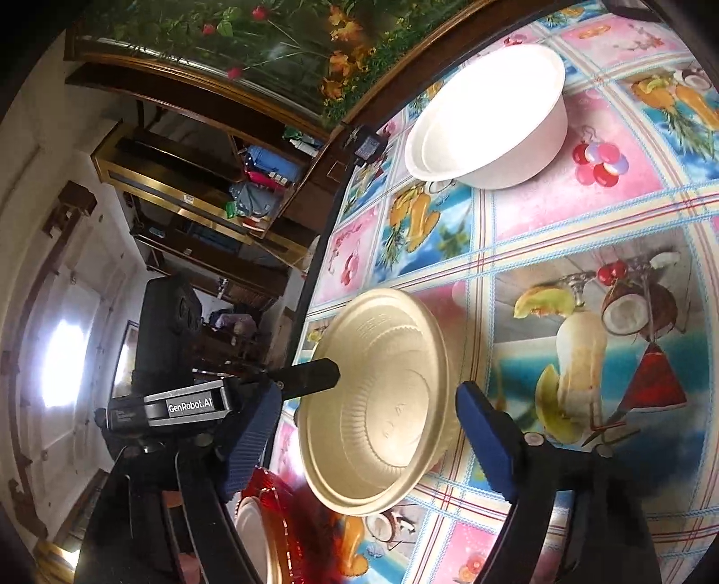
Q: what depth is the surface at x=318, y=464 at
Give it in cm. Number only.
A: 17.9
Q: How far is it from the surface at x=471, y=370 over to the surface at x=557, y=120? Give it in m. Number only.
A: 0.160
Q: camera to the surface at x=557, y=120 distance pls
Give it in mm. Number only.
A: 101
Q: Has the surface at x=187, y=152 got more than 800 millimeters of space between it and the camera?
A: Yep
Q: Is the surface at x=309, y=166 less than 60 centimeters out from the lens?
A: Nope
